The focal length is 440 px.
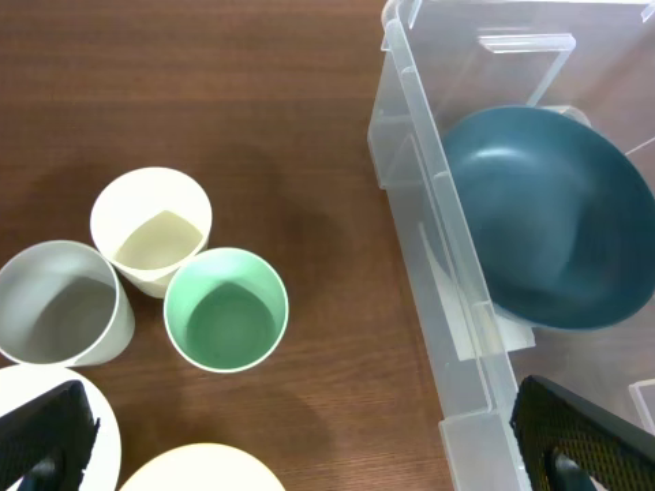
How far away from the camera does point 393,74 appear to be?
31.8 centimetres

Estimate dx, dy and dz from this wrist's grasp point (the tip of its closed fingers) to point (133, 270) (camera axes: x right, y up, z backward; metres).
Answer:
(-0.114, 0.018, -0.171)

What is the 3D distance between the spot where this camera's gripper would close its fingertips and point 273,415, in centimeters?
25.5

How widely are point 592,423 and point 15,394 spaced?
0.325m

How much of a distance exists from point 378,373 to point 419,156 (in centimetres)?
17.1

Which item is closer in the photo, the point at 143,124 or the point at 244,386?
the point at 244,386

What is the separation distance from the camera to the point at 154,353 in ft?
1.091

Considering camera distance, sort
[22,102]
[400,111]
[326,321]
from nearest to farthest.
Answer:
[400,111] < [326,321] < [22,102]

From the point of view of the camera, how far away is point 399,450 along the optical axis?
0.334m

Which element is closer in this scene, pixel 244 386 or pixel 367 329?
pixel 244 386

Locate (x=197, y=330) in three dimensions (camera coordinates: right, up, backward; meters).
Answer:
(-0.101, -0.066, -0.337)

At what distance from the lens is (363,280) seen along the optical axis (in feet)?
1.252

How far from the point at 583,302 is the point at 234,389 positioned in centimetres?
29.6

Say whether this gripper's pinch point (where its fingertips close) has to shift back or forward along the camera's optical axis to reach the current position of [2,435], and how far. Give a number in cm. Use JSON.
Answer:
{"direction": "back", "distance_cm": 2.8}

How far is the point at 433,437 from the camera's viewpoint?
13.43 inches

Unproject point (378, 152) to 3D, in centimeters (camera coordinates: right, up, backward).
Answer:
(4.5, 8.4, -40.1)

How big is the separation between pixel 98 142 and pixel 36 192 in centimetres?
7.0

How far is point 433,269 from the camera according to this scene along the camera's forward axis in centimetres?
35.2

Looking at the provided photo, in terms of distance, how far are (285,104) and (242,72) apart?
0.190ft

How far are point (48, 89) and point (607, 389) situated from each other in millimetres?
568

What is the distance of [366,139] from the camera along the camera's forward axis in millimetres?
436

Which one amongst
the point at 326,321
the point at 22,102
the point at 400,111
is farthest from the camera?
the point at 22,102

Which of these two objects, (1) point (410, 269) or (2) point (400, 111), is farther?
(1) point (410, 269)

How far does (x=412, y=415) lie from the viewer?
0.345 metres

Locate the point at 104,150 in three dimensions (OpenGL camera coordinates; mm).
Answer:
(-202, 86, -391)

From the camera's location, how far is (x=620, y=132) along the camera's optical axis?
1.457 ft

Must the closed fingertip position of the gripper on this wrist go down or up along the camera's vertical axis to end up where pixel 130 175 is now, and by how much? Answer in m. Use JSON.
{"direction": "up", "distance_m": 0.081}
